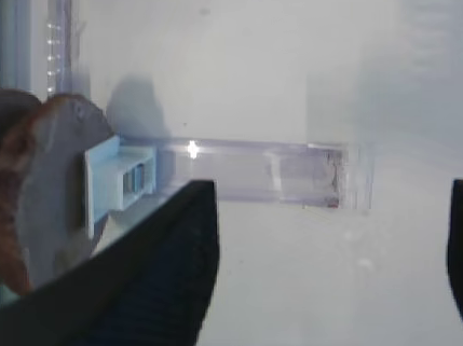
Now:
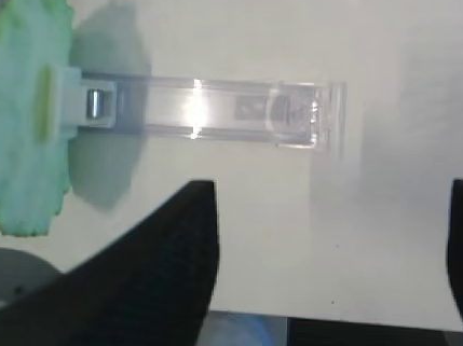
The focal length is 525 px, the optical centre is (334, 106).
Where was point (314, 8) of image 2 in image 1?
[328, 281]
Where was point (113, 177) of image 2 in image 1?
out of view
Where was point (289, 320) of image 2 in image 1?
out of view
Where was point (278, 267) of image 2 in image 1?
out of view
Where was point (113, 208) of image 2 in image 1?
out of view
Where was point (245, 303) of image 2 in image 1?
out of view
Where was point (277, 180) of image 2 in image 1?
out of view
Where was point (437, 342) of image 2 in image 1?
out of view
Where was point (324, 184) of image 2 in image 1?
out of view
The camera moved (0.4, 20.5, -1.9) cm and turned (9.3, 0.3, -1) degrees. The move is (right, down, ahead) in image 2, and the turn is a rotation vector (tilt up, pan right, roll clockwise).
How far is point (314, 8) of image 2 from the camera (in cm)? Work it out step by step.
Match in image 1: (328, 281)
Lens distortion: small
Corrected for the turn = (328, 281) rotated by (-9.3, -0.3, 1) degrees = (321, 382)
Disparity in y = 382 - 8 = 374 px
Pixels from centre = 382 - 106 = 276 px
Depth = (focal length * move down - pixels from centre * move ahead) / disparity = (525 * 20.5 - 276 * (-1.9)) / 374 = (10762.5 - (-524.4)) / 374 = 11286.9 / 374 = 30.2 cm
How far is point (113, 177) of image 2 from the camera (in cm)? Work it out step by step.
Match in image 1: out of view, so can't triangulate
Depth ~ 30.0 cm
